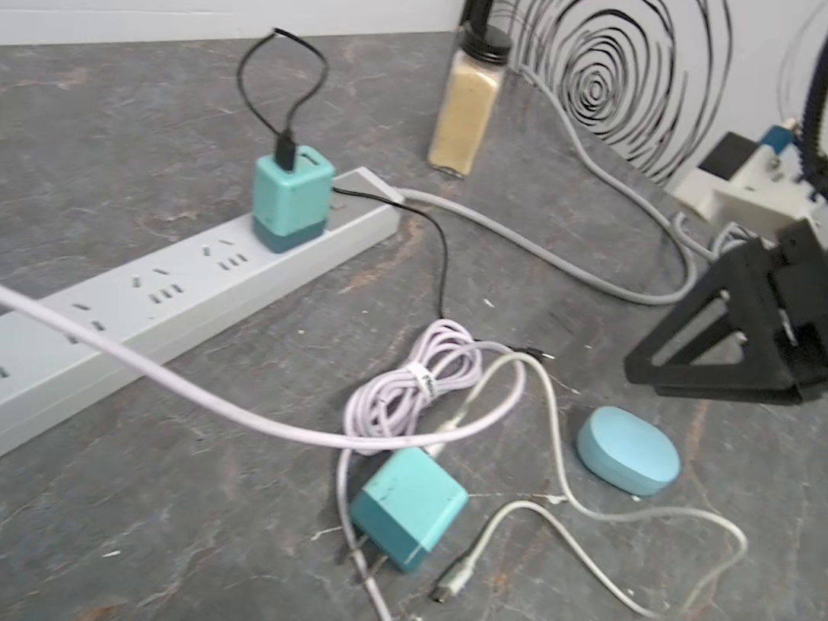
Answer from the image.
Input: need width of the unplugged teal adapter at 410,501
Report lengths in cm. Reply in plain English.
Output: Maybe 4.5 centimetres.
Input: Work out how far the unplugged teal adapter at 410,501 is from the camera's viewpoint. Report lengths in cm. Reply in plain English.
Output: The depth is 23.8 centimetres.
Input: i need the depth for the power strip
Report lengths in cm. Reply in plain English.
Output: 22.0 centimetres or so.
